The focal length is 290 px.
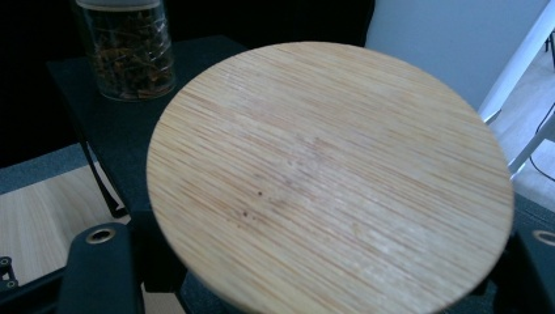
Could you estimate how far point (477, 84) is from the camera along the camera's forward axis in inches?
54.04

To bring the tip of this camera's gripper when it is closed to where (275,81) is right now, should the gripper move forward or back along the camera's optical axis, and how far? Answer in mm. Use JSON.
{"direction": "back", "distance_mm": 20}

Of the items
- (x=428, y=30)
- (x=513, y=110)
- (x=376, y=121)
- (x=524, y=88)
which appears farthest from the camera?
(x=524, y=88)

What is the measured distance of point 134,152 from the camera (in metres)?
0.186

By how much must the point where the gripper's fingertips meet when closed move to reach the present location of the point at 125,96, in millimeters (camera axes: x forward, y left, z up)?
(119, 133, 56)

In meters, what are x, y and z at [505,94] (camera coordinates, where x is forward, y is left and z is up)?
(1.794, -1.456, 0.393)

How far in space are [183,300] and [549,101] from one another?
312.9cm

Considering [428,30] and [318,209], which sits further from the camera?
[428,30]

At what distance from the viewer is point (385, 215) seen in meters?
0.063

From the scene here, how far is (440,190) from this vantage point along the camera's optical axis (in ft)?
0.220

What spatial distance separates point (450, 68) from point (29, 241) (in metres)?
1.689

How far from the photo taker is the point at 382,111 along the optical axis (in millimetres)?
83

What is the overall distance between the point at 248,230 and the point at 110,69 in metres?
0.219

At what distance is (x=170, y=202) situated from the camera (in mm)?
65

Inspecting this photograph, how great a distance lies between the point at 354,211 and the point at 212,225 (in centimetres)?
3.1

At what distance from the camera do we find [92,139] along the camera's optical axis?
0.633ft

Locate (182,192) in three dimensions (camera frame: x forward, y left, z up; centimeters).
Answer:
(6.7, 2.2, -0.9)

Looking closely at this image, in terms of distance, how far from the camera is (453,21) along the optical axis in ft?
4.392

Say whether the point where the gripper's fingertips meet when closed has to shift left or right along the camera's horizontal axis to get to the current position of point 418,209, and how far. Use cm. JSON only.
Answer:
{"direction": "right", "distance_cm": 2.3}

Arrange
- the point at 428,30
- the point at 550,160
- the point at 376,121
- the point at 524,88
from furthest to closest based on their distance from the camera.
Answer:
the point at 524,88 → the point at 550,160 → the point at 428,30 → the point at 376,121

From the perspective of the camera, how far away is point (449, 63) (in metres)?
1.419

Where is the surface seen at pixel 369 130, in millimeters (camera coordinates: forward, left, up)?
(79, -26, 7)

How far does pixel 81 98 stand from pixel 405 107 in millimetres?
247

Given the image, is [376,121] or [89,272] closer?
[89,272]

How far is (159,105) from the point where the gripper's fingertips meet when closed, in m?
0.167

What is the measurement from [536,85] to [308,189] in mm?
3390

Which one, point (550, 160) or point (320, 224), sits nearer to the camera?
point (320, 224)
